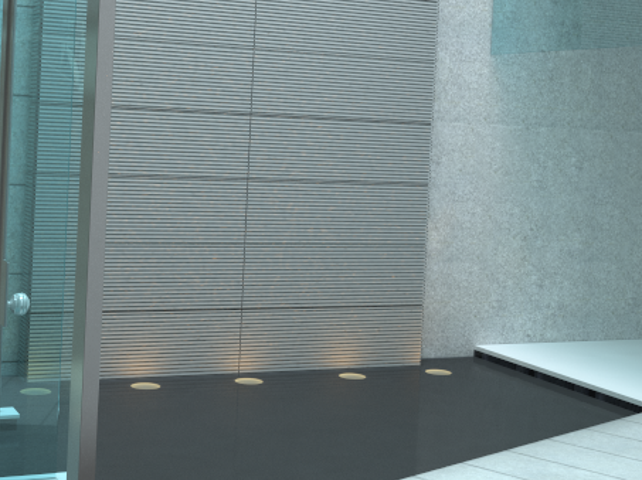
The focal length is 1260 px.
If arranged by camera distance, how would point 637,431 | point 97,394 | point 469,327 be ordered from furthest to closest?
point 469,327, point 637,431, point 97,394

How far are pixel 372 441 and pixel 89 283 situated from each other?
291 centimetres

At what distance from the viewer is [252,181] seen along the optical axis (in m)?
6.00

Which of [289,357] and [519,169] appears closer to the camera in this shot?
[289,357]

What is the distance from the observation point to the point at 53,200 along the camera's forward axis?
93.8 inches

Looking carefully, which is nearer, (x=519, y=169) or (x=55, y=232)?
(x=55, y=232)

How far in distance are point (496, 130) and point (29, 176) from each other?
4.47 meters

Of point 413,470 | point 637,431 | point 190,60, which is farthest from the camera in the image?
point 190,60

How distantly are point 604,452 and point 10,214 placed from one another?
2663 mm

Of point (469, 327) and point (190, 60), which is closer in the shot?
point (190, 60)

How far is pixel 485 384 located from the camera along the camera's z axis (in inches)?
239

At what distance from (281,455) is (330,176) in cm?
191

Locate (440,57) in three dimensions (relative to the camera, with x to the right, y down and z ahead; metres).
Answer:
(0.63, -0.96, 6.56)

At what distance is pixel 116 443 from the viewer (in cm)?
467

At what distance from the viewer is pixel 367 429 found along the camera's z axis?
16.6 ft

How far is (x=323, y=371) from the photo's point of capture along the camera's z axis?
20.4 ft

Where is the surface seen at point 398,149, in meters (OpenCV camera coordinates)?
(0.39, -0.46, 6.31)

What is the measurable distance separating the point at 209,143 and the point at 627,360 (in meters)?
2.48

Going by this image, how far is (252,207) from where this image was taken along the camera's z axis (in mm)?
6001

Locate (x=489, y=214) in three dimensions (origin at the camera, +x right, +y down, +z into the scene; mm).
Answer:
(914, -139, 6785)

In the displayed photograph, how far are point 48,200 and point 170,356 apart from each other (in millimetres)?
3551

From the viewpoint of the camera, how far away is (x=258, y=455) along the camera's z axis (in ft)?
15.1

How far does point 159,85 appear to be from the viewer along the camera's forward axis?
575cm
